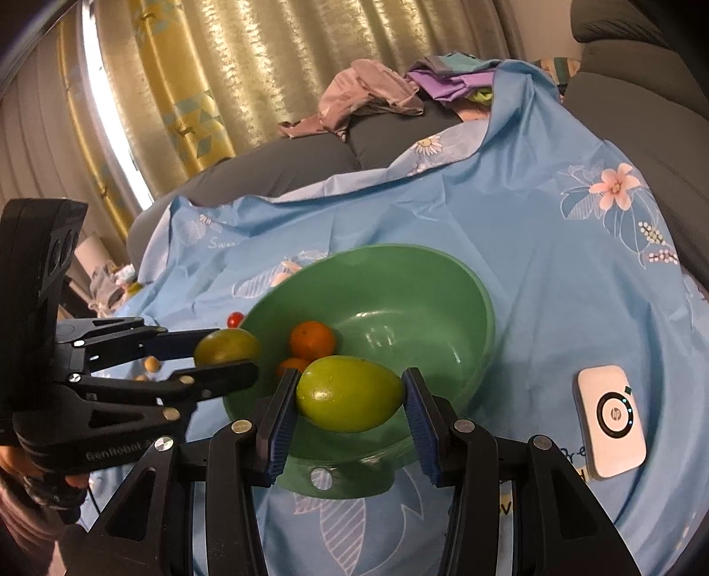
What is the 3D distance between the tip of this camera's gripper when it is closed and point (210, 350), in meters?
0.088

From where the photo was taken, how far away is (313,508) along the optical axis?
15.8 cm

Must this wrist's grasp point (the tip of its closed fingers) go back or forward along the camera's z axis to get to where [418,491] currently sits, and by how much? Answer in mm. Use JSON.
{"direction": "forward", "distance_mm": 22}

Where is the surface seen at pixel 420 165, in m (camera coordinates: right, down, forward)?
(0.142, -0.293, 0.513)

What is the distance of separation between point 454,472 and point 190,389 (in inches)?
4.59

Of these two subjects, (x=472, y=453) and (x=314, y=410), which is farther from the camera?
(x=314, y=410)

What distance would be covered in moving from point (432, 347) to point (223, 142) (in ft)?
3.761

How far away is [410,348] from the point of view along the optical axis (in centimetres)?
24.6

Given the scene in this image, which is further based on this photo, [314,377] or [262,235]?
[262,235]

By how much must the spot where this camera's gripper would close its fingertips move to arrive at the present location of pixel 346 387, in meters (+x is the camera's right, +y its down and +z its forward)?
(-0.004, -0.006, -0.032)

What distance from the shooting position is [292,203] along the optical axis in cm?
59.4

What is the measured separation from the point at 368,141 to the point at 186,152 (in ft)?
2.706

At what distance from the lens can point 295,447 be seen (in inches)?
7.27

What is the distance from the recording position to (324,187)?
0.578 meters

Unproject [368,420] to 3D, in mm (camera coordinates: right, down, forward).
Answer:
(6, 44, 96)

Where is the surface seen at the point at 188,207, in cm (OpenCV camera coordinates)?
(-43.2, -25.3, 59.0)

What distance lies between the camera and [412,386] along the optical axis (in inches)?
4.07

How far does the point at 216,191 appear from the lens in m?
0.591

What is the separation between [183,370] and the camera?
11.7cm

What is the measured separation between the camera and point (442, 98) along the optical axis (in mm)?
453

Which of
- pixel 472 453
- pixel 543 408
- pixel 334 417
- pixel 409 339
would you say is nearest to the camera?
pixel 472 453

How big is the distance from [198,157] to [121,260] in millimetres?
724

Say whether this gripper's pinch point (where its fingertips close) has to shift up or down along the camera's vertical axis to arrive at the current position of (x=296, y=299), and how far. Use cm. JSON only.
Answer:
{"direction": "up", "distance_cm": 4.1}

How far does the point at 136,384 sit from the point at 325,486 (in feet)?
0.334

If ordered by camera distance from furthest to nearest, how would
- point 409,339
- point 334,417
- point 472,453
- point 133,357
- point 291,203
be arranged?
point 291,203 > point 409,339 > point 133,357 > point 334,417 > point 472,453

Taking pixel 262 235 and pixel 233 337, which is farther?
pixel 262 235

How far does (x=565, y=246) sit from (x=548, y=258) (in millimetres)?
53
